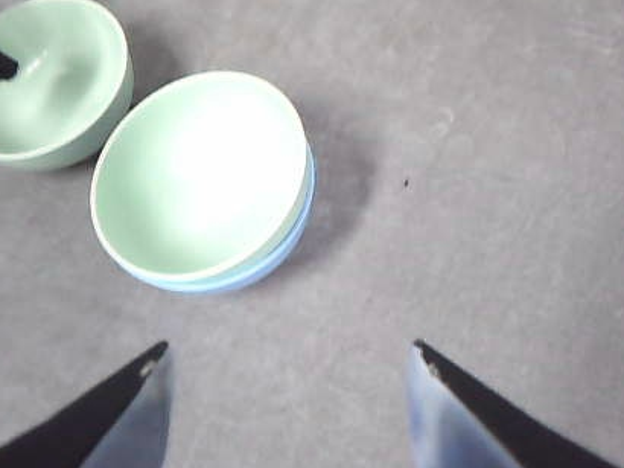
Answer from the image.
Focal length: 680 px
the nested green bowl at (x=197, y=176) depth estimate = 45 cm
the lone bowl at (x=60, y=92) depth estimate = 52 cm
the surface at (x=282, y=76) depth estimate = 50 cm
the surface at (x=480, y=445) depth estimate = 10 cm
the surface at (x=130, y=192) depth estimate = 42 cm
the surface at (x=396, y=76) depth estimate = 48 cm
